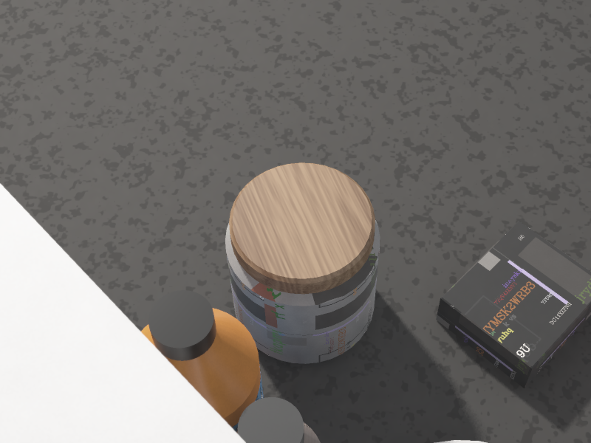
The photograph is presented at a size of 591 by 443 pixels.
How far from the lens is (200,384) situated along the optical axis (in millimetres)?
462

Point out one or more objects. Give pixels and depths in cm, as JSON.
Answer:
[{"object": "jar", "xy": [303, 261], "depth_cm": 53.5}]

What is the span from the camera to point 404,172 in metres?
0.69

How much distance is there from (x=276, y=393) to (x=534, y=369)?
0.507 ft

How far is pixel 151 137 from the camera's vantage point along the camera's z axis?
71.2cm

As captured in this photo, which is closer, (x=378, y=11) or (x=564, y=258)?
(x=564, y=258)

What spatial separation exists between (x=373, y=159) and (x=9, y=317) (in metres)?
0.46

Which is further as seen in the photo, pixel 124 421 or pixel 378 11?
pixel 378 11

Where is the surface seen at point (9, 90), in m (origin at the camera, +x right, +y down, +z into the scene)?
(-0.215, -0.099, 0.740)

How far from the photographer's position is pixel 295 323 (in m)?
0.56

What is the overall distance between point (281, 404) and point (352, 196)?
0.15 meters

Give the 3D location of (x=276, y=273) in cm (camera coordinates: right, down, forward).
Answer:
(-1.0, 2.8, 53.1)

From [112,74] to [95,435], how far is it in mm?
537

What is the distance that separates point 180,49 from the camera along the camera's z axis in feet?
2.50

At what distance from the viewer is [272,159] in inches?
27.49

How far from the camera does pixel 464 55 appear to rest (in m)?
0.75

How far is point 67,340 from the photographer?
259mm

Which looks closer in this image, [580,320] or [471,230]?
[580,320]
